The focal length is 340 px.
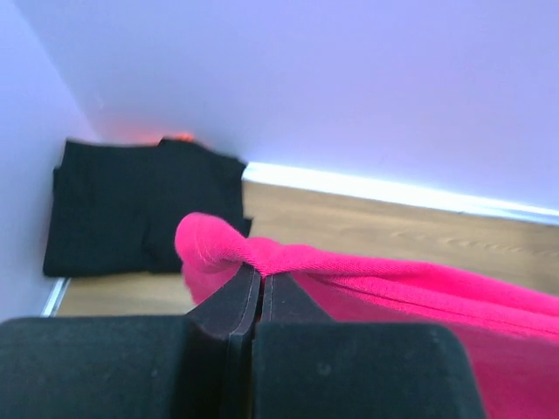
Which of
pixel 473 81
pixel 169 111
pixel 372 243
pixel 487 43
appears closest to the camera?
pixel 487 43

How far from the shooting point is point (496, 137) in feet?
1.672

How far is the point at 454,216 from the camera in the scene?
62.8cm

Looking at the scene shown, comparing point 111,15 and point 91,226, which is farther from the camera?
point 91,226

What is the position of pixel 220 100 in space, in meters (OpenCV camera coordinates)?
(-0.092, -0.170, 0.513)

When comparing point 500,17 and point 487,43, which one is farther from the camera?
point 487,43

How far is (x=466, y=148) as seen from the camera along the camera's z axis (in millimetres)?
538

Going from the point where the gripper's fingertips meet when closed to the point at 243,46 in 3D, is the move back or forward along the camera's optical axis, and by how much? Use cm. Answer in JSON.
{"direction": "forward", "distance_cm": 27.8}

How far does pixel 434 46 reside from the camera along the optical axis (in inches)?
15.65

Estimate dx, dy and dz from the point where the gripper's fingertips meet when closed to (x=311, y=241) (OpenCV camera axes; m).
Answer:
(0.057, 0.028, 0.433)

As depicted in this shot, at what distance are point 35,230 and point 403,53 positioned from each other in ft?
1.816

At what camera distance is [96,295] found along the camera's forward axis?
0.514m

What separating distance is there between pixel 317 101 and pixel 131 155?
1.003 ft

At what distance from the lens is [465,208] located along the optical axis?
0.640 meters

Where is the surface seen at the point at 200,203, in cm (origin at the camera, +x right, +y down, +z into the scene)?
(-12.8, -1.6, 54.0)

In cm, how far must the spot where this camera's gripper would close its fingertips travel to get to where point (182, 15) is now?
37.3

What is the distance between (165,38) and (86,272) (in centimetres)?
33.6

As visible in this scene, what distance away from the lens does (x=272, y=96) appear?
0.493 m

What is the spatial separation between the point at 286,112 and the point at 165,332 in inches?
20.17

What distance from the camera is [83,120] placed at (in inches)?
22.56

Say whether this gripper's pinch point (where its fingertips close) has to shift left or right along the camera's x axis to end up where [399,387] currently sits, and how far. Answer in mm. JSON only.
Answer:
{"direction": "right", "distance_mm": 17}

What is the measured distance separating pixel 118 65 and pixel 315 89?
279mm

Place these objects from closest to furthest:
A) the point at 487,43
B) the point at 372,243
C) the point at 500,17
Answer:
1. the point at 500,17
2. the point at 487,43
3. the point at 372,243

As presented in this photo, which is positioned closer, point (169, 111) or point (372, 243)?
point (169, 111)

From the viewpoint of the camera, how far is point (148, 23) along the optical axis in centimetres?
41.4

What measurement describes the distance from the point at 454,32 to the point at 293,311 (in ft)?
1.379

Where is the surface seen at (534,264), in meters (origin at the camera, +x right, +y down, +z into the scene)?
(0.443, 0.089, 0.594)
